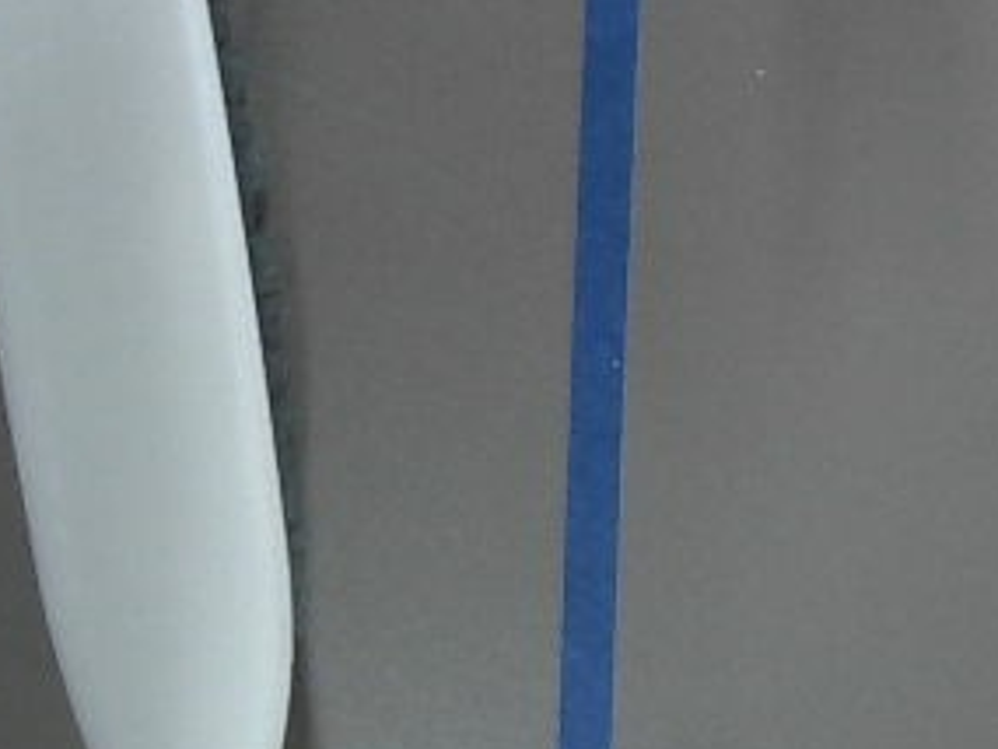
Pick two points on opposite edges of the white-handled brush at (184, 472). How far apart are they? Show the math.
Real size: about 4.3 cm
Edges: (21, 498), (273, 458)
Size in the image = sqrt((273 - 21)^2 + (498 - 458)^2) = 255 px
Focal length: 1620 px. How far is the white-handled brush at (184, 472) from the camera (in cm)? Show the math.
Depth = focal length * real size / size in the image = 1620 * 4.3 / 255 = 27.3 cm
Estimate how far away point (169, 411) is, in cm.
27.7
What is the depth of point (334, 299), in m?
0.30
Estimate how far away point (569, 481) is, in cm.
30.5
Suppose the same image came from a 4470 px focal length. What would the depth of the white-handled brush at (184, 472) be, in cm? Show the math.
Depth = focal length * real size / size in the image = 4470 * 4.3 / 255 = 75.4 cm
